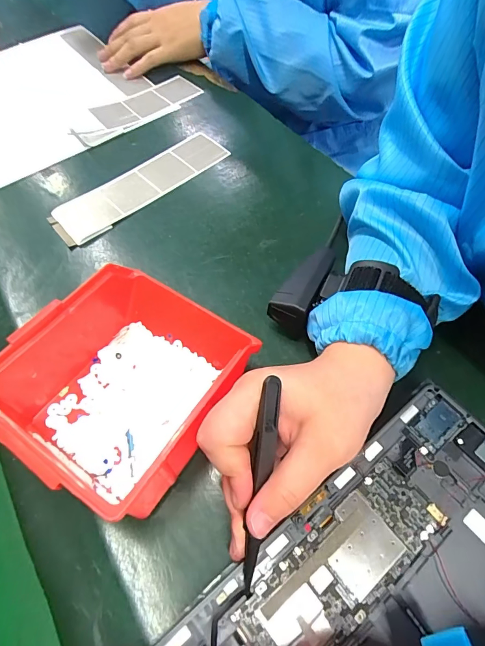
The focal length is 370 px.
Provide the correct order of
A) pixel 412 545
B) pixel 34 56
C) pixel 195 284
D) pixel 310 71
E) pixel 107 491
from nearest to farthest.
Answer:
pixel 412 545, pixel 107 491, pixel 195 284, pixel 310 71, pixel 34 56

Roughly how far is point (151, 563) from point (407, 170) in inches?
11.78

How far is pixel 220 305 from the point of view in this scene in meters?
0.309

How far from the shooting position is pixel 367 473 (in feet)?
0.738

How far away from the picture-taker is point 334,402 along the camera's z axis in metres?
0.187

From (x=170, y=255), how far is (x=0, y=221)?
0.581 feet

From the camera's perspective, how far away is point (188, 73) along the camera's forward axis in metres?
0.487

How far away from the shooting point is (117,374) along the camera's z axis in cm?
27.3

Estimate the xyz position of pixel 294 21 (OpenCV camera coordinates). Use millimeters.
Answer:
(60, -353, 431)

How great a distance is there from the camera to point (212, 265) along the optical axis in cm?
33.4

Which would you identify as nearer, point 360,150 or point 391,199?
point 391,199

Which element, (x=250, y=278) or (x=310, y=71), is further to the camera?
(x=310, y=71)

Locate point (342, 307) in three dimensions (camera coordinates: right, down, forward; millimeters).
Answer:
(64, -10, 234)

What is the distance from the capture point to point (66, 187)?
1.256 ft

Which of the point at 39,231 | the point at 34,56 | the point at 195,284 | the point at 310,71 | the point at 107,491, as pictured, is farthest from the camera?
the point at 34,56

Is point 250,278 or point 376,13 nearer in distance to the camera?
point 250,278

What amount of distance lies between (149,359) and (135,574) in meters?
0.135

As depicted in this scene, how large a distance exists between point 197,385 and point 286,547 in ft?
0.375

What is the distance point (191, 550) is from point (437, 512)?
0.147 metres

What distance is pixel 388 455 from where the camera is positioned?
231mm

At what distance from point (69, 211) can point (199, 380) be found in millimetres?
230

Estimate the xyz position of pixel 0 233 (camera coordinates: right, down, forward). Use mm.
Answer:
(-232, -86, 353)

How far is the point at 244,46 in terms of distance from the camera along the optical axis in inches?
17.72
